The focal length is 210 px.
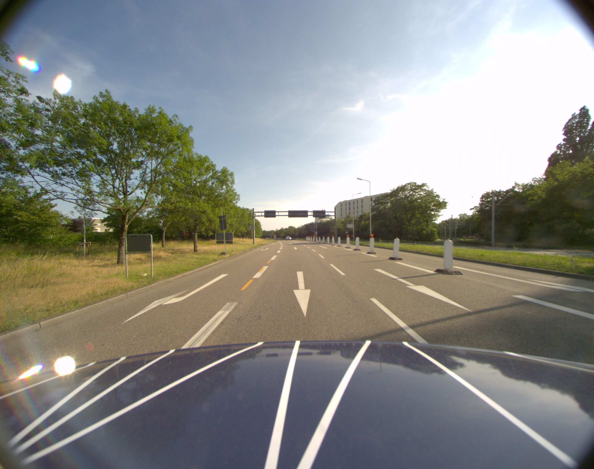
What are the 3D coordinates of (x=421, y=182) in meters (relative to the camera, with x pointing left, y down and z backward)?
(-27.79, -12.21, -46.85)

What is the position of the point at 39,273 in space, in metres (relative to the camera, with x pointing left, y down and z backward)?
(10.21, 1.44, -8.24)

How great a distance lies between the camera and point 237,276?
918 centimetres

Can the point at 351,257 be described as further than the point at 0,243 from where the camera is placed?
No

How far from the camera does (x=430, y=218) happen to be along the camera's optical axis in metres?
41.3

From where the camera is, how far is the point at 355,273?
8.63m

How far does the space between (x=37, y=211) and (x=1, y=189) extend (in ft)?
79.2

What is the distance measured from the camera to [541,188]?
29.9m

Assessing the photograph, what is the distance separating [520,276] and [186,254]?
21.1 m

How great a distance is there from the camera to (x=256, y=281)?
794 centimetres

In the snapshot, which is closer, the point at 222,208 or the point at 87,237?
the point at 222,208

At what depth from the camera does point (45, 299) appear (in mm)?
5602

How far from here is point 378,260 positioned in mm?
12347

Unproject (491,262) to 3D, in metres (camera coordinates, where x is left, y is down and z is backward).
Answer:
(-8.81, 1.15, -9.49)

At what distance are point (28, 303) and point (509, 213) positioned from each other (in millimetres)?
51320

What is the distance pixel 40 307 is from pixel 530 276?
47.1ft

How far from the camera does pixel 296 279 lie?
806cm

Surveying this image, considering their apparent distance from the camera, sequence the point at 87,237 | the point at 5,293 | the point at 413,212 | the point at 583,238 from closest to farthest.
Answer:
the point at 5,293
the point at 583,238
the point at 87,237
the point at 413,212

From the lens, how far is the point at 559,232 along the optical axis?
23.8m

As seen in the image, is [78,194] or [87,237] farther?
[87,237]

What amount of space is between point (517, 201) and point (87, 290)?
52.9m

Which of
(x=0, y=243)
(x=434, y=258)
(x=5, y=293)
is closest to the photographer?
(x=5, y=293)

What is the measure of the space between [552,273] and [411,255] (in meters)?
7.46
